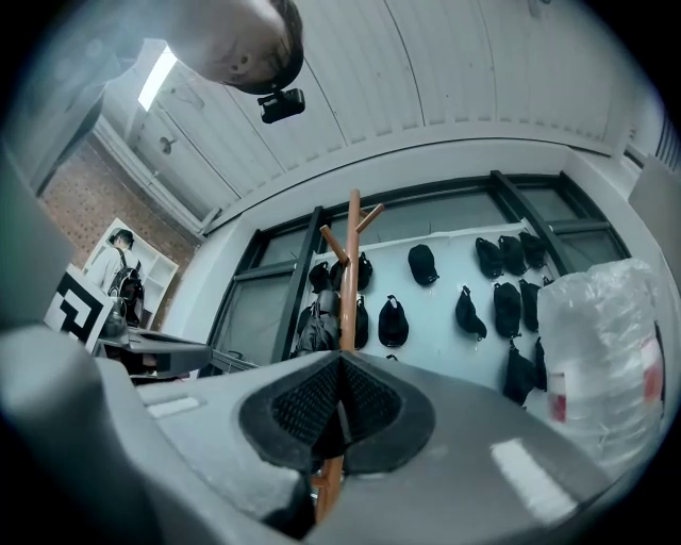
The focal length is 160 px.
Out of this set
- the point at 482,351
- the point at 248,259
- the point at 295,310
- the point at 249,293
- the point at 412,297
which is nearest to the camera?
the point at 482,351

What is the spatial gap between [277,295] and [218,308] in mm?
734

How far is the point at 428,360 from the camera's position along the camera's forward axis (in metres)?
0.633

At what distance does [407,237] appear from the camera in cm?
113.1

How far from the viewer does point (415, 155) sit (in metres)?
1.036

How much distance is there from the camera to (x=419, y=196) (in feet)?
4.168

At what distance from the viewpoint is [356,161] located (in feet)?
3.997

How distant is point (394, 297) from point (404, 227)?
25.14 inches

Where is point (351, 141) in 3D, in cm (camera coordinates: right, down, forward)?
(10.9, -121.1, 124.8)

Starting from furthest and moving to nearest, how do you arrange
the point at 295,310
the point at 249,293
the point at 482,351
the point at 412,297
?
the point at 249,293, the point at 295,310, the point at 412,297, the point at 482,351

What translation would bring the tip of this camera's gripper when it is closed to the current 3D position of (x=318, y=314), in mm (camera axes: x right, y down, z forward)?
(-29, 20, 164)

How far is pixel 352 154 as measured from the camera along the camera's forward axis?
123.5cm

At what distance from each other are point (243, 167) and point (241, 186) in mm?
290

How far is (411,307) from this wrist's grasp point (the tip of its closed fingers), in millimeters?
801

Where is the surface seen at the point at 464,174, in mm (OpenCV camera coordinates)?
(1055, -832, 1041)

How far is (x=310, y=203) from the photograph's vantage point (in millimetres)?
1558

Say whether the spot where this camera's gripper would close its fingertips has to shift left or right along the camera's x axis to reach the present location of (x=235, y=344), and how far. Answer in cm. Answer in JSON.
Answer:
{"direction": "left", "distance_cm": 85.5}

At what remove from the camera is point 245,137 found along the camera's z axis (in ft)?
3.995

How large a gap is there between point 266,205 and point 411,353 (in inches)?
73.92

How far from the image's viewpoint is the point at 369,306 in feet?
2.956

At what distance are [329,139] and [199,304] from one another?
193.9cm

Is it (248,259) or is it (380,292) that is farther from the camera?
(248,259)

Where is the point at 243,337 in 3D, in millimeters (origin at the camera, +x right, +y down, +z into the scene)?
(-781, 532, 1140)

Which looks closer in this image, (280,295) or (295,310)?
(295,310)

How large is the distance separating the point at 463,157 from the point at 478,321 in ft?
4.110

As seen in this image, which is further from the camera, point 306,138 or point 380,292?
point 306,138

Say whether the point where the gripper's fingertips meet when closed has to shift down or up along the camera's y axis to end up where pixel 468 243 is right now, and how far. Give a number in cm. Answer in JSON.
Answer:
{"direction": "up", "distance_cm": 23.1}
